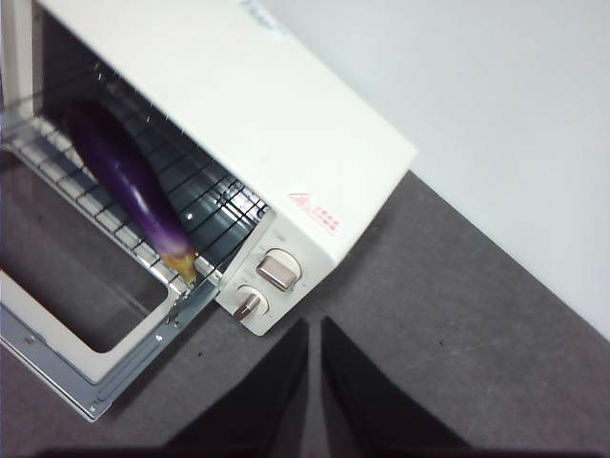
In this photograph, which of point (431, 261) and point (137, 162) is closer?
point (137, 162)

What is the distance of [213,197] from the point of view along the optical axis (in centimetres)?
47.0

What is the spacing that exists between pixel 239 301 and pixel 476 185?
0.525 metres

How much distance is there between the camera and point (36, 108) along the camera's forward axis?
43.5 cm

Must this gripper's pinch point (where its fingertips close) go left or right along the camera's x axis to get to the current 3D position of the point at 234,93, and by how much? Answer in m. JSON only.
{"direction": "left", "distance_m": 0.069}

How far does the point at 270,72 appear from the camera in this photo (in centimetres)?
41.9

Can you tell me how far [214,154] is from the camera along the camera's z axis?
0.335 m

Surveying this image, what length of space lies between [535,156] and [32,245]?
70.9 cm

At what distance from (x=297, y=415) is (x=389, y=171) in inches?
14.01

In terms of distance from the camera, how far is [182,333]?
18.08 inches

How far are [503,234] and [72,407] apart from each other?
72.4 centimetres

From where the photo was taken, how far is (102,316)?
0.431 m

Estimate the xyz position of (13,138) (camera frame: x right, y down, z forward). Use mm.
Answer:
(-332, -99, 478)

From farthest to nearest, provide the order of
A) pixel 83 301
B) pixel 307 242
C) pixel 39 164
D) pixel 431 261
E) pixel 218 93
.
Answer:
pixel 431 261
pixel 39 164
pixel 83 301
pixel 218 93
pixel 307 242

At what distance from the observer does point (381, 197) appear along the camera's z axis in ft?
1.319

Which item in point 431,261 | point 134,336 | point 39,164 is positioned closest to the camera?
point 134,336

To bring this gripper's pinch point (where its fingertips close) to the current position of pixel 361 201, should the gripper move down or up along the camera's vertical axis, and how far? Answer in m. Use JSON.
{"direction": "up", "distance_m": 0.053}

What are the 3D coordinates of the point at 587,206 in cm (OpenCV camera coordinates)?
(45.1, -3.5, 70.9)

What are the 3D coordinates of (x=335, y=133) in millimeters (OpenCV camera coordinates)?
(22, -92, 419)

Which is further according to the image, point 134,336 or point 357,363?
point 134,336

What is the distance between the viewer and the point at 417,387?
0.563 m

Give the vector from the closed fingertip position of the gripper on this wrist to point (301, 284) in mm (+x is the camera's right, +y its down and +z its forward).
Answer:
(-10, 20, 250)

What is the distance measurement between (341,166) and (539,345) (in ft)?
1.770

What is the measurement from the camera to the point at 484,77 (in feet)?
2.198

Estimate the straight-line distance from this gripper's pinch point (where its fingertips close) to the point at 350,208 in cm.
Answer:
25.6

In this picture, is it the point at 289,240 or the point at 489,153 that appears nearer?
the point at 289,240

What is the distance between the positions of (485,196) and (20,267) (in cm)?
70.4
